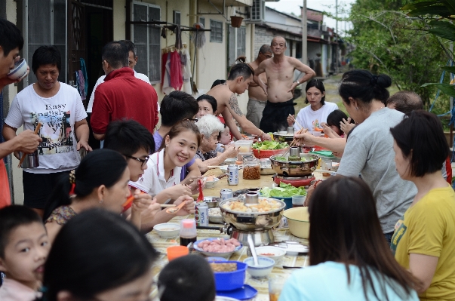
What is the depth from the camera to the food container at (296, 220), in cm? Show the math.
Opposite edges: (301, 206), (301, 238)
Physical span across the line of sight ≈ 19.5 cm
Span in pixels = 238 − 206 = 32 px
Focal length ≈ 530 px
Depth = focal length × physical span / span in pixels = 530 × 19.5 / 32 = 323.0 cm
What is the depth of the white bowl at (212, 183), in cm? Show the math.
Opposite edges: (204, 185), (218, 180)
Physical span across the line of sight ≈ 13.0 cm
Span in pixels = √((218 − 204)² + (185 − 180)²) = 15 px
Depth = focal length × physical span / span in pixels = 530 × 13.0 / 15 = 459.3 cm
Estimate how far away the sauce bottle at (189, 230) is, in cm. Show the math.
Opposite edges: (186, 218), (186, 246)
Physical span across the line of sight ≈ 15.4 cm
Span in pixels = 246 − 218 = 28 px
Depth = focal length × physical span / span in pixels = 530 × 15.4 / 28 = 291.5 cm
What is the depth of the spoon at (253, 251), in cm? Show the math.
Opposite edges: (248, 234), (257, 265)
Physical span across the line of sight ≈ 16.9 cm
Span in pixels = √((257 − 248)² + (265 − 234)²) = 32 px
Depth = focal length × physical span / span in pixels = 530 × 16.9 / 32 = 279.9 cm
